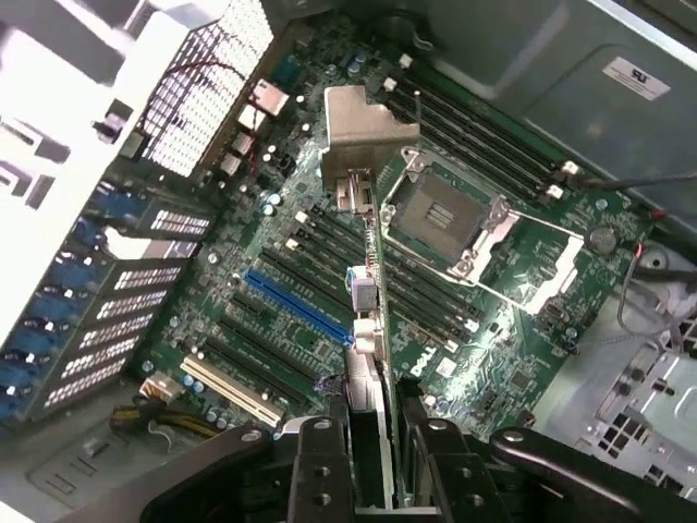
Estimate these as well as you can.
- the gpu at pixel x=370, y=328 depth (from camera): 152 mm
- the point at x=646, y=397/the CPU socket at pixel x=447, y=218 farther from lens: the CPU socket at pixel x=447, y=218
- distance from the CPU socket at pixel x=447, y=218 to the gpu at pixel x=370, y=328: 196 mm
